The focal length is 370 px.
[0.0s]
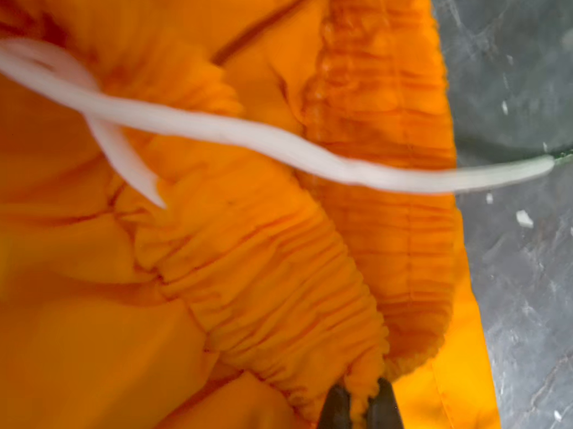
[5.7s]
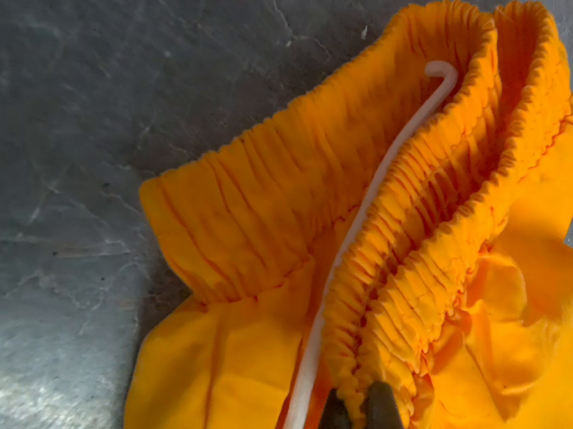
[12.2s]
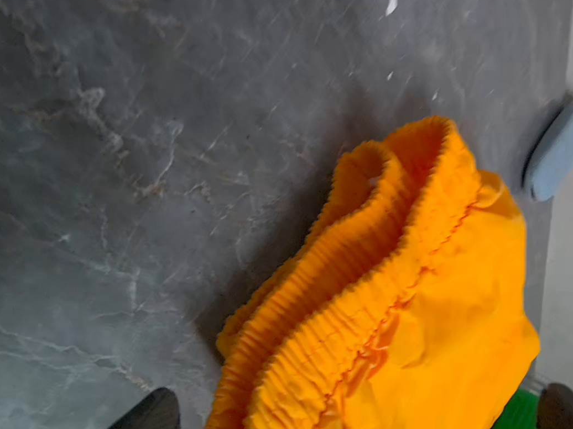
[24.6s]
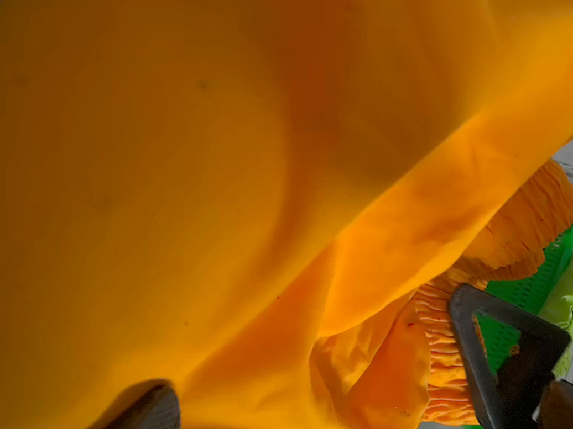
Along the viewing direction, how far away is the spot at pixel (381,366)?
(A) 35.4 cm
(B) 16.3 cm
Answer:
(B) 16.3 cm
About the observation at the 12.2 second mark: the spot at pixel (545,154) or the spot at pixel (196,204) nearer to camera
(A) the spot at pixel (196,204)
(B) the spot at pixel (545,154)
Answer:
(A) the spot at pixel (196,204)
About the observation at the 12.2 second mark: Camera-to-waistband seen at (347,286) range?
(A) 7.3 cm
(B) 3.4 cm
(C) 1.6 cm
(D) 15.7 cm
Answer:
(D) 15.7 cm
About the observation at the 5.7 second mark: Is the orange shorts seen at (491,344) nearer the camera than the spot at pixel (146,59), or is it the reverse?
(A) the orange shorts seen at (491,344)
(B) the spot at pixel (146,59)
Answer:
(B) the spot at pixel (146,59)
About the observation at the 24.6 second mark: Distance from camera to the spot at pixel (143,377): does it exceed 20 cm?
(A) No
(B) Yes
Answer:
(A) No
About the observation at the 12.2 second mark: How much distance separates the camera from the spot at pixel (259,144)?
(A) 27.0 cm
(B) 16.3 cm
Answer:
(B) 16.3 cm
